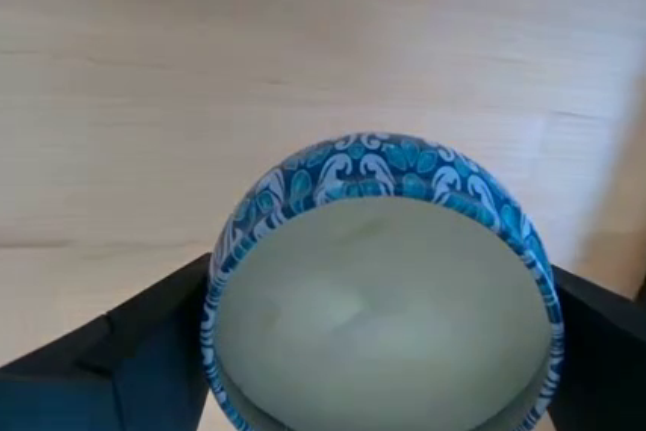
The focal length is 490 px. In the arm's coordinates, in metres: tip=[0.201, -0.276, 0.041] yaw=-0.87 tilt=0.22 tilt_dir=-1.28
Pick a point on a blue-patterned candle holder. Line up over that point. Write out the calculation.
Blue-patterned candle holder: pixel (378, 303)
Spot straight below the gripper: (374, 276)
Error right in the image ≈ -0.007 m
Error up in the image ≈ 0.012 m (as if seen from straight overhead; perspective puts the point's pixel below the landing spot)
Image right, in the arm's axes = (cos(yaw), sin(yaw)) = (cos(-0.87), sin(-0.87)) = (0.645, -0.764)
Image up, in the arm's axes = (-sin(yaw), cos(yaw)) = (0.764, 0.645)
Move = error right * image right + error up * image up = -0.007 * (0.645, -0.764) + 0.012 * (0.764, 0.645) = (0.005, 0.013) m
Target = tip + move = (0.201, -0.276) + (0.005, 0.013) = (0.206, -0.263) m
Distance to move = sqrt(0.005^2 + 0.013^2) = 0.014 m
Lined up before the move (within 0.02 m)? 0.014 < 0.02, so yes
